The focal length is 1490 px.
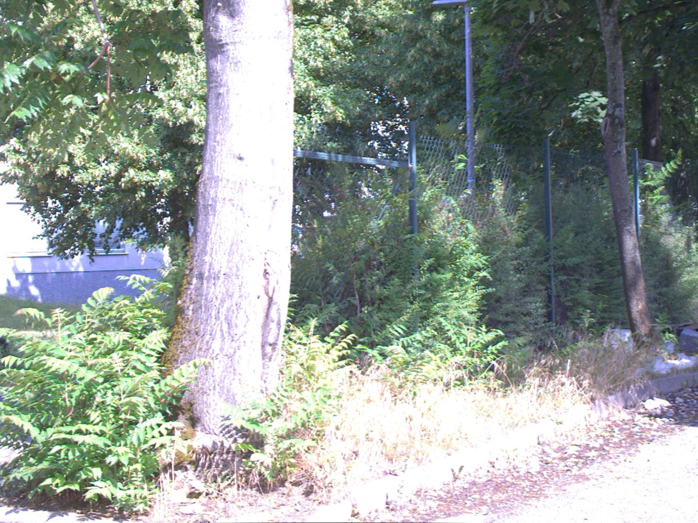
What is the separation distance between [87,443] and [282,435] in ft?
3.48

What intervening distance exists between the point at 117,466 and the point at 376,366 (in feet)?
7.37

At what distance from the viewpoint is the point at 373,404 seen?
8.84 metres

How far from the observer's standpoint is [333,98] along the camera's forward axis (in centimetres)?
2401

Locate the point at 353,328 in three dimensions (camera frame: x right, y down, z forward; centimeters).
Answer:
(3, 46, 1028)

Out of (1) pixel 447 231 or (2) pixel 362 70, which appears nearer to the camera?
(1) pixel 447 231

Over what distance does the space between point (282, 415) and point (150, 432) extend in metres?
0.68

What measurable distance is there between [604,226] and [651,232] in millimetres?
1518

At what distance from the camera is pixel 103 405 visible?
26.7ft

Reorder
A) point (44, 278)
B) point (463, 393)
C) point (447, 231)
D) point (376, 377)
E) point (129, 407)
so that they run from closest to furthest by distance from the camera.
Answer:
point (129, 407), point (376, 377), point (463, 393), point (447, 231), point (44, 278)

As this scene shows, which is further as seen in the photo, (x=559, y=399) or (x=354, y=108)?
(x=354, y=108)

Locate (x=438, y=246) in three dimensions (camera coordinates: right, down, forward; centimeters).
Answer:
(69, -12, 1156)

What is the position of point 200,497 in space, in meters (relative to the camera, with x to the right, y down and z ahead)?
(-0.77, 1.21, 7.70)

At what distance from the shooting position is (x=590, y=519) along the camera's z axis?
772cm

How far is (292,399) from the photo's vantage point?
7759 millimetres

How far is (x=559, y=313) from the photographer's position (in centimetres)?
1390

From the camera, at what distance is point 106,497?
301 inches

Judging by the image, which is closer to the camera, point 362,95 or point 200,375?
point 200,375

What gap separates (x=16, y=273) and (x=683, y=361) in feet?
92.7

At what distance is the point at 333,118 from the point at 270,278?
1604 cm

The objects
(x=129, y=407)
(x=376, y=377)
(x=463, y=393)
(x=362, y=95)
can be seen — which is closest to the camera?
(x=129, y=407)

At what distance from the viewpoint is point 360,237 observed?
10866mm

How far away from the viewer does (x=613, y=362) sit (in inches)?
484
